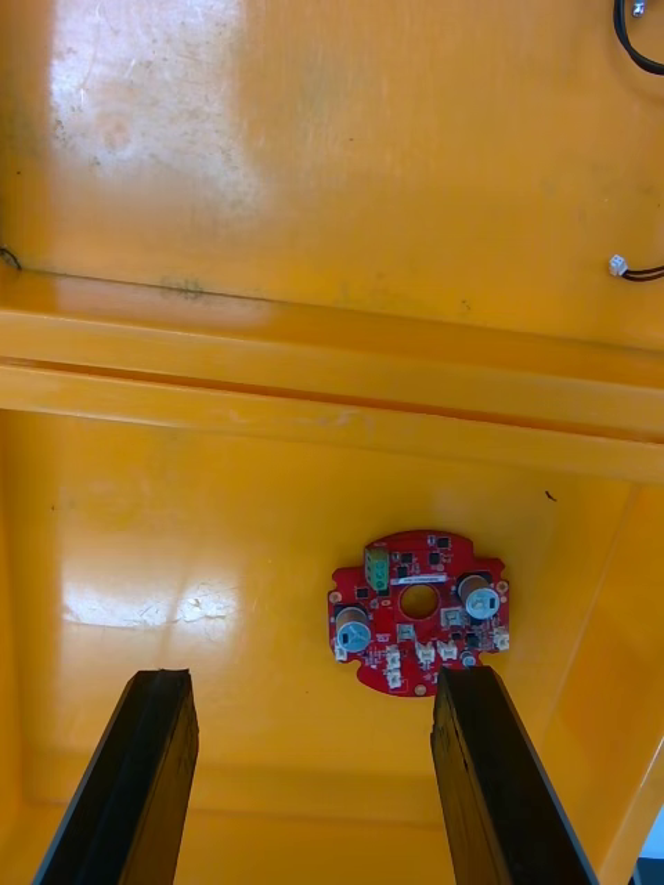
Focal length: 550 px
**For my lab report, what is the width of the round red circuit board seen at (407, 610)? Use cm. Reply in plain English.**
The breadth of the round red circuit board seen at (407, 610) is about 9 centimetres.

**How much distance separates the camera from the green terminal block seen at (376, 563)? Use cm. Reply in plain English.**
In this image, the depth of the green terminal block seen at (376, 563) is roughly 26 centimetres.

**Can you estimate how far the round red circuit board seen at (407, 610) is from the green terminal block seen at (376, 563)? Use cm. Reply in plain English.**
The distance separating the green terminal block seen at (376, 563) and the round red circuit board seen at (407, 610) is roughly 4 centimetres.

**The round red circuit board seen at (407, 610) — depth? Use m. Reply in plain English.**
From the viewpoint of this photo, the round red circuit board seen at (407, 610) is 0.28 metres away.

